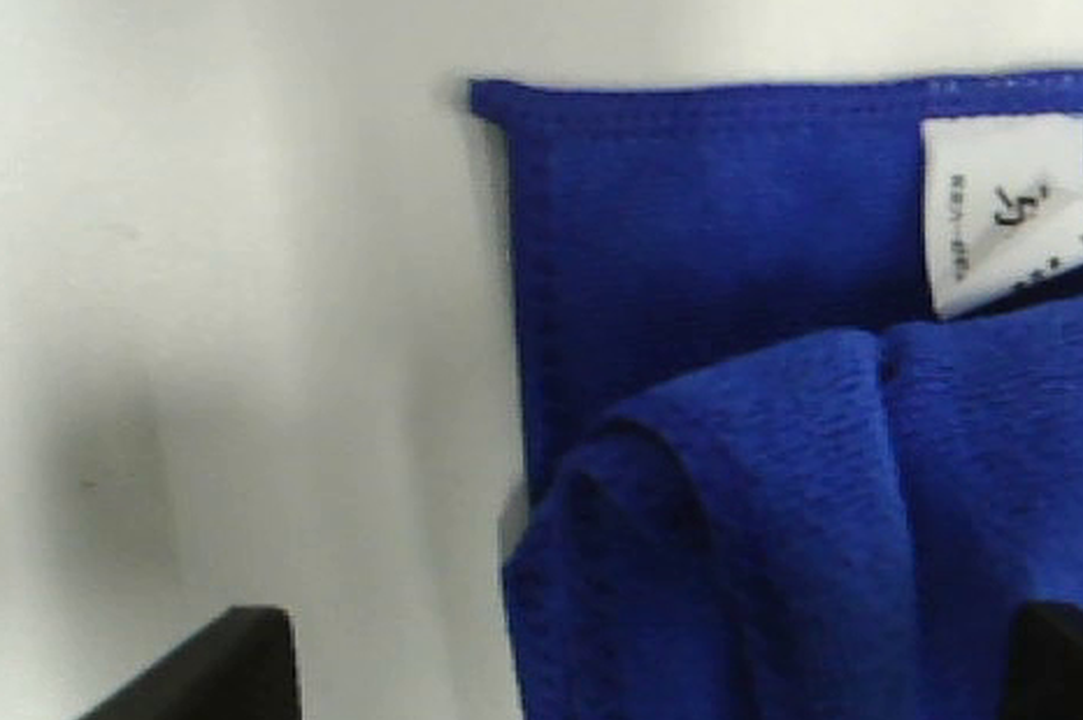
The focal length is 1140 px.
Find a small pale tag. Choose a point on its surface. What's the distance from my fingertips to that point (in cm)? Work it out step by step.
Where the fingertips would meet: at (650, 687), depth ≈ 12.1 cm
Small pale tag: at (1005, 217), depth ≈ 16.3 cm
Ahead = object depth − fingertip depth = 16.3 − 12.1 = 4.2 cm
Right of the fingertips ≈ 5.0 cm
Down from the fingertips ≈ -5.6 cm
Distance = √(ahead² + right² + down²) = √(4.2² + 5.0² + (-5.6)²) = 8.6 cm
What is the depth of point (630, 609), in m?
0.117
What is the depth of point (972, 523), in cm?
12.0
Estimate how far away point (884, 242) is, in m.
0.161
